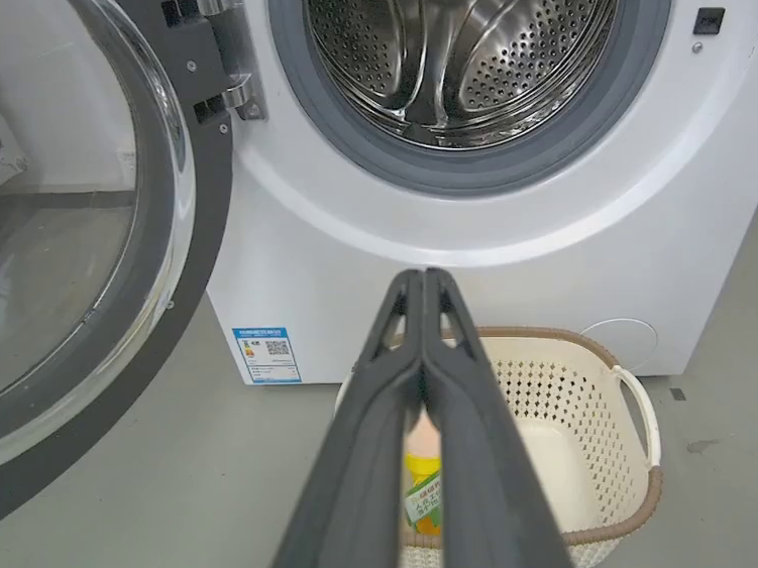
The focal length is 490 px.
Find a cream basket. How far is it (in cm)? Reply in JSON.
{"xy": [563, 379], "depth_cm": 60.3}
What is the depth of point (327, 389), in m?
0.70
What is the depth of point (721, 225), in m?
0.52
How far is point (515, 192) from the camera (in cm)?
51.5
